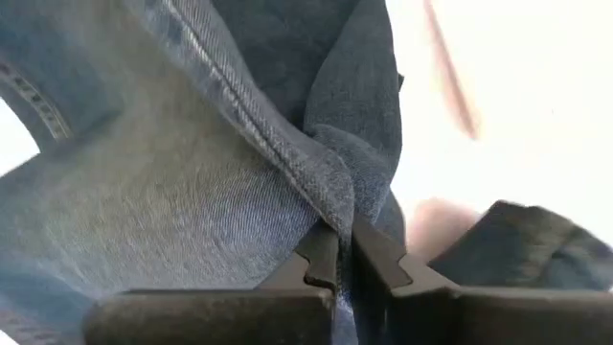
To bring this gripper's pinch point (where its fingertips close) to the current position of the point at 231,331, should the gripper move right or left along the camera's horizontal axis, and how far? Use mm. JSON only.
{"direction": "left", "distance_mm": 19}

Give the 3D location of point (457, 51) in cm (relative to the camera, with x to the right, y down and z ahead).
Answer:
(13.9, -11.3, 28.3)

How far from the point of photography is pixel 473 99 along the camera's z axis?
28.6 centimetres

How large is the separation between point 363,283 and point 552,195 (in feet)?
1.035

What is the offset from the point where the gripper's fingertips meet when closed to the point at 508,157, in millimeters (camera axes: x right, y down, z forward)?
(180, -34, 181)

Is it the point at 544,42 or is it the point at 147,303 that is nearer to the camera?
the point at 147,303

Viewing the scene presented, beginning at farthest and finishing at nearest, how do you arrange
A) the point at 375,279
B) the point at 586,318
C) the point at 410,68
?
1. the point at 410,68
2. the point at 375,279
3. the point at 586,318

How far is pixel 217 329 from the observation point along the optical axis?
1.35 inches

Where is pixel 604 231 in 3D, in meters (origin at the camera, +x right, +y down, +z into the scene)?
(0.293, 0.056, 0.301)

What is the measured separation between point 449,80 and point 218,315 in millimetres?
305

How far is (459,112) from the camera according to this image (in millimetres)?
285

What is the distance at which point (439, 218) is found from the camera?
0.925ft

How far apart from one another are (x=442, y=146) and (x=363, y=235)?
231mm

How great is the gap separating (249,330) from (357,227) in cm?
6.0

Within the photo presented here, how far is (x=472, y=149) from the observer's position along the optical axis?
286 millimetres

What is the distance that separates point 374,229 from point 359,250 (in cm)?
1.3

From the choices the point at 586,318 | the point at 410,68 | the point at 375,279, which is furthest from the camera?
the point at 410,68

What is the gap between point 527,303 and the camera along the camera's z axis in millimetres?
34

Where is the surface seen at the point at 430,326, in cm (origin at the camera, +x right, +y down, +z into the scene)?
(1.7, 2.1, 4.3)

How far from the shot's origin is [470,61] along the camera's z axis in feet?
0.931

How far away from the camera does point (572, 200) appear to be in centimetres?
30.0

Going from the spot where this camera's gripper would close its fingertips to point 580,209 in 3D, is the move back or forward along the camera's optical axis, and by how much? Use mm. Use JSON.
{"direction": "forward", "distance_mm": 191}

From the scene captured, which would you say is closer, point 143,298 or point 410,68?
point 143,298

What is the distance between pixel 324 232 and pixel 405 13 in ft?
0.874

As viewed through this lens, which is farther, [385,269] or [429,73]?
[429,73]

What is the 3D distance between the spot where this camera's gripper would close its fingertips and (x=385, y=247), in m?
0.034

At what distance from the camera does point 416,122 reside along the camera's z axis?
28.1 centimetres
